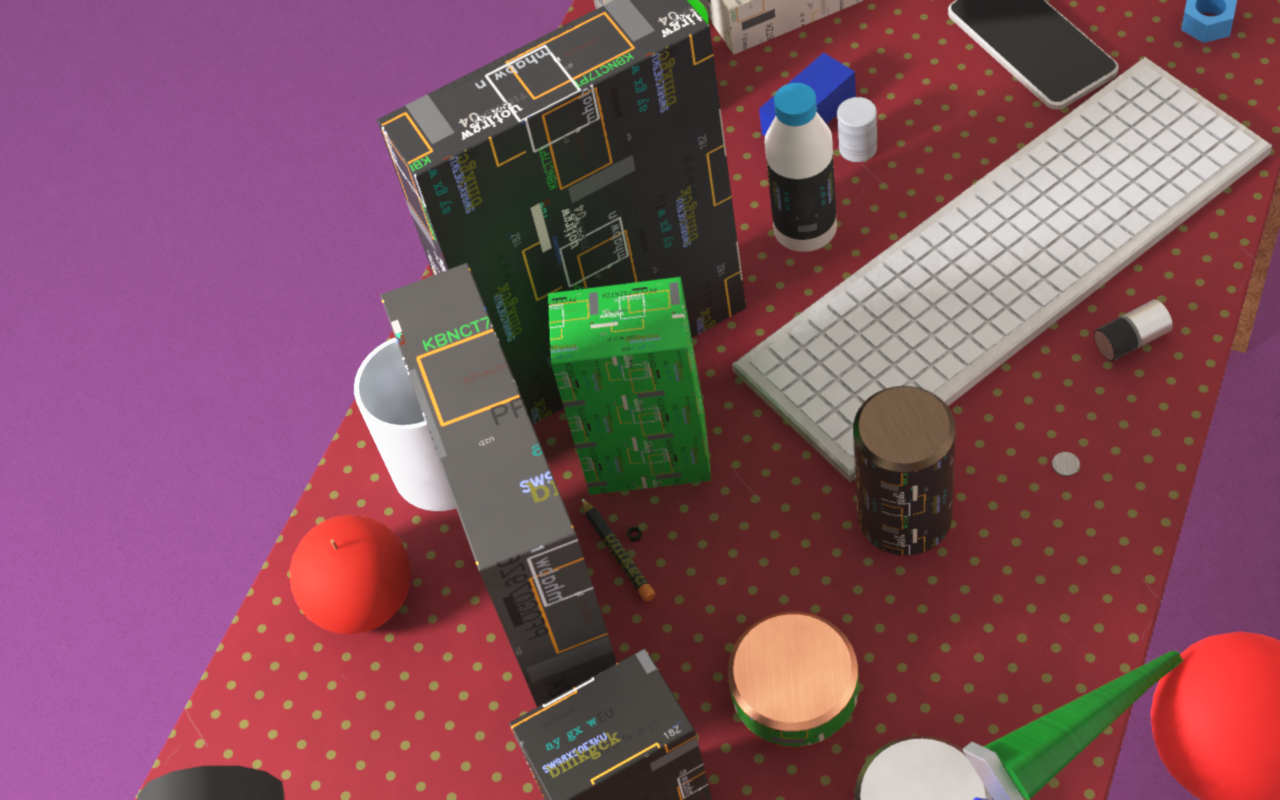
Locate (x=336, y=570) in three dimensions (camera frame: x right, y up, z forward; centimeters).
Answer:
(-20.4, -11.5, 123.5)

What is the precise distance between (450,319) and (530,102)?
0.520ft

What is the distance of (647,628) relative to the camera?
1.26 m

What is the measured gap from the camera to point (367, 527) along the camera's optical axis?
1256 millimetres

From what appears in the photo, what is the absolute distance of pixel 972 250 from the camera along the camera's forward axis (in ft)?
4.55

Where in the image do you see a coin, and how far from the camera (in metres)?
(1065, 464), 1.292 metres

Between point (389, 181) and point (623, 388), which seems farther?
point (389, 181)

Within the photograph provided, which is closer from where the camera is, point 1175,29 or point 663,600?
point 663,600

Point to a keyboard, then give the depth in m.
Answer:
(1004, 257), 1.377 m

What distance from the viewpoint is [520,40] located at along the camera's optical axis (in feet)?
9.27

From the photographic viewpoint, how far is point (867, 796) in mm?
1145

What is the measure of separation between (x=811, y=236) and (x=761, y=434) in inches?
6.76

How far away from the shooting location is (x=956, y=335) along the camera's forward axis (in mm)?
1344

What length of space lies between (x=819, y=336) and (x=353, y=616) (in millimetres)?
399

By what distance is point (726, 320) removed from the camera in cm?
139.8

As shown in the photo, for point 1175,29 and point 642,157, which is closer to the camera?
point 642,157

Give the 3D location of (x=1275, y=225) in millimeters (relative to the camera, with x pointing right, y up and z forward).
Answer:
(743, 204, 2143)

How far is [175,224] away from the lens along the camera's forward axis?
106.58 inches

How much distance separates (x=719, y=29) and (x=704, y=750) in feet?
2.12
